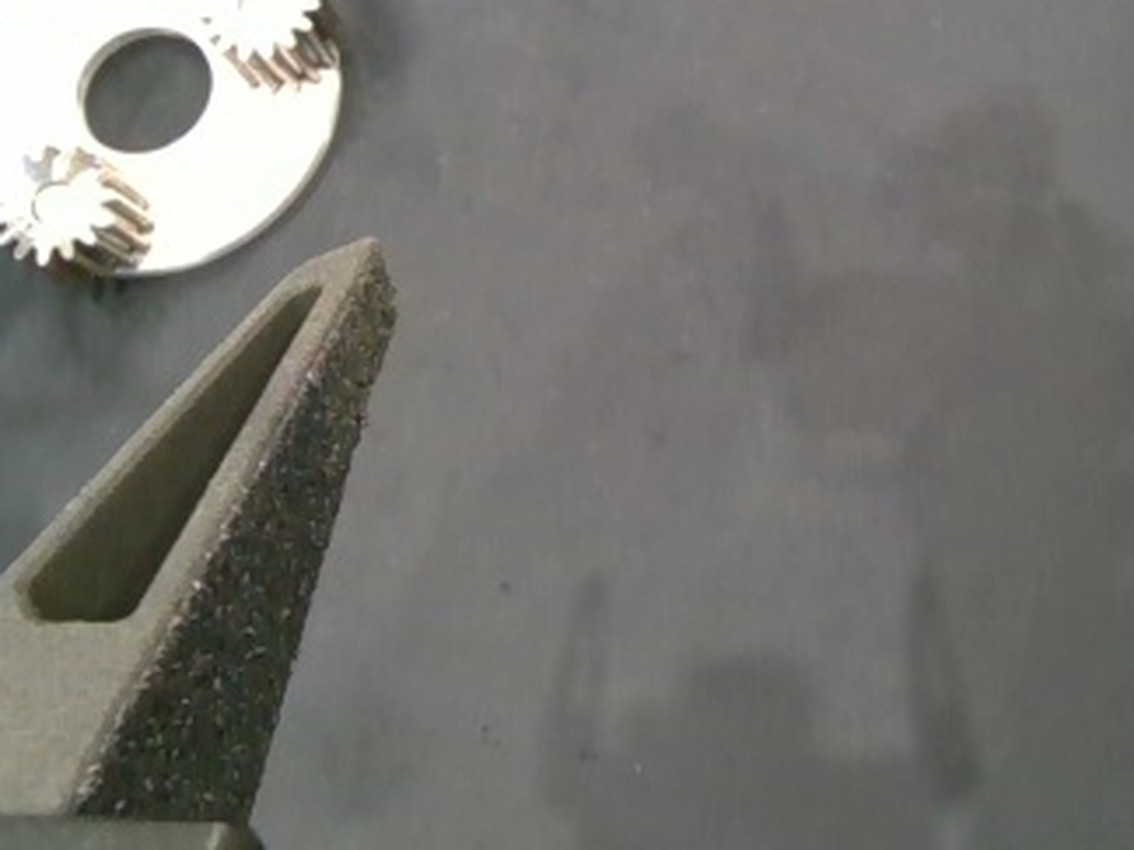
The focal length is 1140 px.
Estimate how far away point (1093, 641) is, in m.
0.364
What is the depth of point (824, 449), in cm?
38.2
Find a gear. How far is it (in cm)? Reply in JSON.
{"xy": [75, 218], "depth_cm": 39.7}
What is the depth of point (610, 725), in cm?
35.9
